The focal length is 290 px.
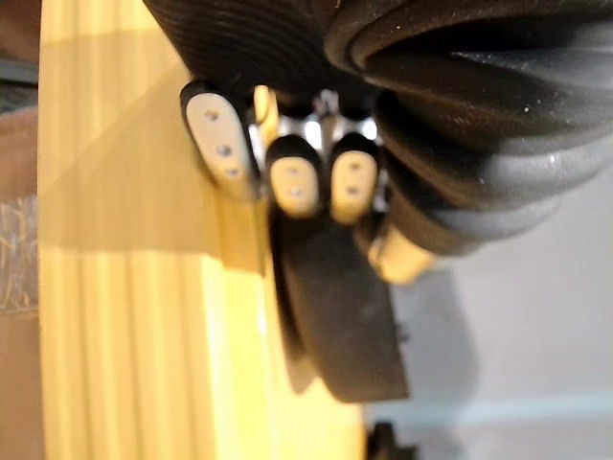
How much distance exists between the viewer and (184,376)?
0.338ft

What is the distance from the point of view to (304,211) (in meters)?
0.110

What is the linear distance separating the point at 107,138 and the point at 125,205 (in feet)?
0.092

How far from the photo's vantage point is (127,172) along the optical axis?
0.109m

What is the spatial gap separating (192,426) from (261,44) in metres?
0.120

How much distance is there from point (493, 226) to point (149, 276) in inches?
4.30

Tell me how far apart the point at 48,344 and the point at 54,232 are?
1.75 inches

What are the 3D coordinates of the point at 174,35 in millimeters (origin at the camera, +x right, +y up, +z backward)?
(-32, 45, -64)

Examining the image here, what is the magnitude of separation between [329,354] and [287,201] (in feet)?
0.228

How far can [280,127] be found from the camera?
93 millimetres

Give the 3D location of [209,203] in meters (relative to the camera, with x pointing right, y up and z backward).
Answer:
(-0.039, 0.012, -0.106)

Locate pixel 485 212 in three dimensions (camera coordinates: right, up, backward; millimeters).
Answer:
(36, 5, -63)

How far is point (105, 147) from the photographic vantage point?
0.367ft

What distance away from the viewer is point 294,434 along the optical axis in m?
0.135

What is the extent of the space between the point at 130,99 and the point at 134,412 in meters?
0.117

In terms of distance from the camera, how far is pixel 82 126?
0.375 feet

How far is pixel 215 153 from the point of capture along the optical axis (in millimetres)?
88

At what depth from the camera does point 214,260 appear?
0.108m
